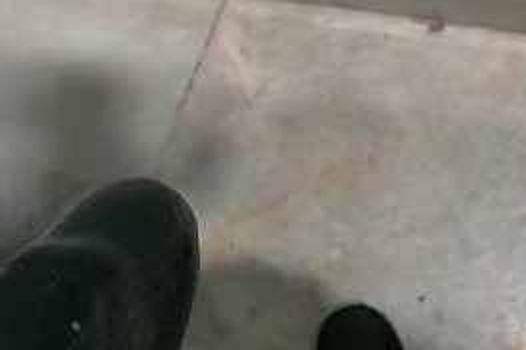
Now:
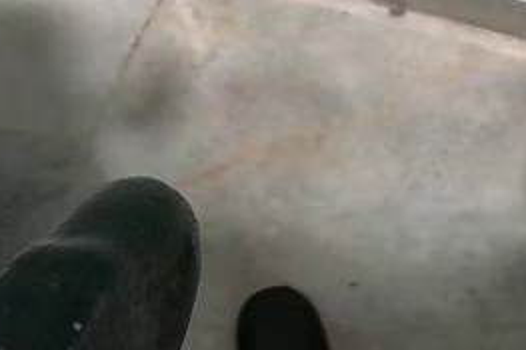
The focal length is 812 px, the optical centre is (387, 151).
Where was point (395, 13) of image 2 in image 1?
[434, 28]
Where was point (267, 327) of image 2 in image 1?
[343, 346]
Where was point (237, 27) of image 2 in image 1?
[283, 59]
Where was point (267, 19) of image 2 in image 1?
[311, 48]
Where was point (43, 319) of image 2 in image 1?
on the gripper
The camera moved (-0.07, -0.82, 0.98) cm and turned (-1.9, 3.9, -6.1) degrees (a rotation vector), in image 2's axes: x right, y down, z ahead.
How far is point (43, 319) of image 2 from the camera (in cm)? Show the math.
In image 1: it moves with the camera, so can't triangulate
Estimated depth ~ 6.7 cm
